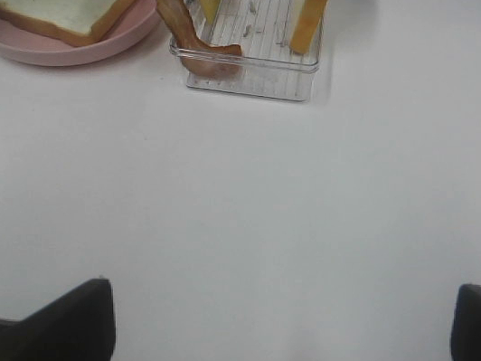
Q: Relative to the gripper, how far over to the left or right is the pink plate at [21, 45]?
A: 24.7 cm left
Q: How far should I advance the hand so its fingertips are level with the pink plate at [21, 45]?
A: 36.2 cm
